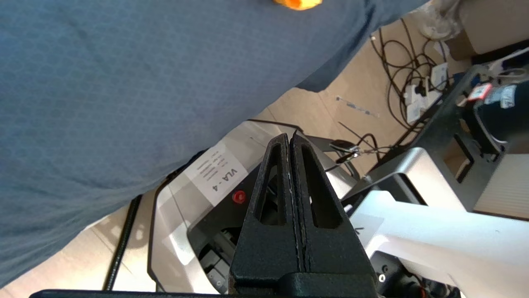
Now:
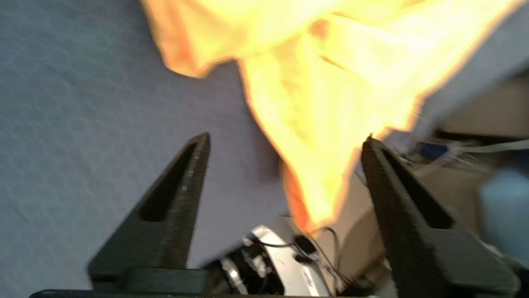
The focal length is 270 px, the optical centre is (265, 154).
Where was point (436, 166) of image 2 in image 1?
hidden
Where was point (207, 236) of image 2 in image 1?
[228, 55]
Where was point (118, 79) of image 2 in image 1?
out of view
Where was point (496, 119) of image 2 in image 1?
out of view
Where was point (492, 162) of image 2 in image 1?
out of view
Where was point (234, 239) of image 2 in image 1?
[254, 69]
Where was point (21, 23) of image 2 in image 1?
out of view
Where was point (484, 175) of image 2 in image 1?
out of view
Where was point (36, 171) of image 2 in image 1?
out of view
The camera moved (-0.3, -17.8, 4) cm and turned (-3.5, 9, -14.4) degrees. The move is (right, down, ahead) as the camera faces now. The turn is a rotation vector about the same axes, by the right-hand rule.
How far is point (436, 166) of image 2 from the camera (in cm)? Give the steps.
Match in image 1: hidden, so can't triangulate
Estimated depth: about 119.1 cm
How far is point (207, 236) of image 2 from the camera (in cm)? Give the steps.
Match in image 1: (228, 55)
Lens distortion: small
Without the rotation = (228, 55) rotated by (3.5, -9, 14.4) degrees = (212, 21)
Shift in y = 21 - 236 = -215 px
Pixels from centre = 21 - 154 = -133 px
Depth = (focal length * move down - pixels from centre * move ahead) / shift = (270 * (-17.8) - (-133) * 4) / (-215) = (-4806 - (-532)) / (-215) = -4274 / (-215) = 19.9 cm
